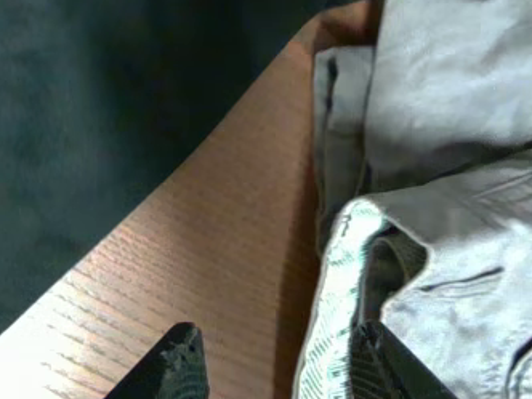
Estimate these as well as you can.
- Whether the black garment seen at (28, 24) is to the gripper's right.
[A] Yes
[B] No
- [B]
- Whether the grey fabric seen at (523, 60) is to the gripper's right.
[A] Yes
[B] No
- [A]
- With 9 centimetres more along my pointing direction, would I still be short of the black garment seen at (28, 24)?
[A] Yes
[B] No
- [A]
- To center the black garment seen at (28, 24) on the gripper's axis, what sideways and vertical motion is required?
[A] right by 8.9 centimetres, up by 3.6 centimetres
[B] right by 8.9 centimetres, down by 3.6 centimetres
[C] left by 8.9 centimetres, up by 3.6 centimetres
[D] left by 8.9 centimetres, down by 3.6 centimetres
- [C]
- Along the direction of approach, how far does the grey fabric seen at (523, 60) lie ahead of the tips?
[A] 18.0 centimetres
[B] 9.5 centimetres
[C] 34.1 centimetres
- [A]
